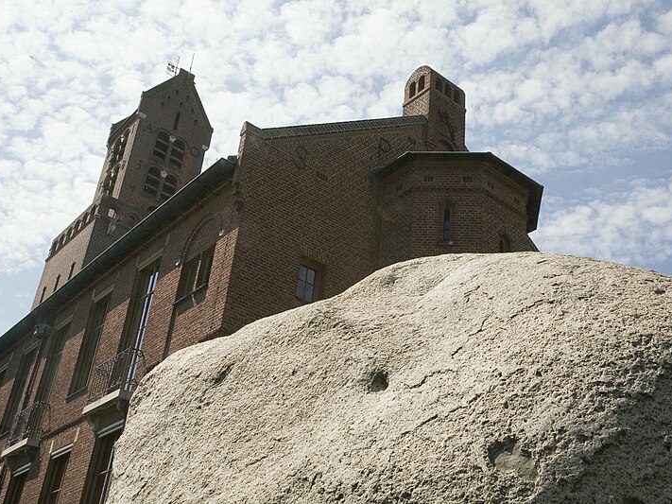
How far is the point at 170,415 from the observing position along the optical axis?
4533mm

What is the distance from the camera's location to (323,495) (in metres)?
3.23

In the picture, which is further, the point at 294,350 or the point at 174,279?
the point at 174,279

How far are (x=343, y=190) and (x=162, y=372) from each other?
11.2 m

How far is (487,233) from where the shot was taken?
1552 centimetres

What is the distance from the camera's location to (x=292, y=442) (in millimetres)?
3629

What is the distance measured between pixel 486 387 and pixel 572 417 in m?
0.39

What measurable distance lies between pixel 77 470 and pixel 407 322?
1259 centimetres

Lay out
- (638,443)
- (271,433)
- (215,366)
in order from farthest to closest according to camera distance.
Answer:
(215,366), (271,433), (638,443)

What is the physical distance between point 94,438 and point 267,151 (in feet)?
22.0

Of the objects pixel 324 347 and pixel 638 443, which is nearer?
pixel 638 443

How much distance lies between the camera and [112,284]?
17.4 m

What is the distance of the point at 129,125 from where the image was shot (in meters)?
36.5

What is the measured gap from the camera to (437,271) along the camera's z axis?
4.55 meters

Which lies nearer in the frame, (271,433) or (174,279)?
(271,433)

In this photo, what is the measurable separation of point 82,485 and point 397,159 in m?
9.55

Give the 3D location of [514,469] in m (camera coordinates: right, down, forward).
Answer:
(0.71, 0.86, 2.85)

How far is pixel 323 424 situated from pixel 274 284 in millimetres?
10040

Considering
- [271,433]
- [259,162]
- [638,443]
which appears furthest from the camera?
[259,162]

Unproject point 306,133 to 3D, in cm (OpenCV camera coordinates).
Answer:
(-64, -258, 1567)

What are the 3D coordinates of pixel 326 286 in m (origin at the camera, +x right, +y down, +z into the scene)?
(-0.19, 0.68, 14.47)

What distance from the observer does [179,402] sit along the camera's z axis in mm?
4557

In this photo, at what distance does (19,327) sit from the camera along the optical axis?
20.9 metres
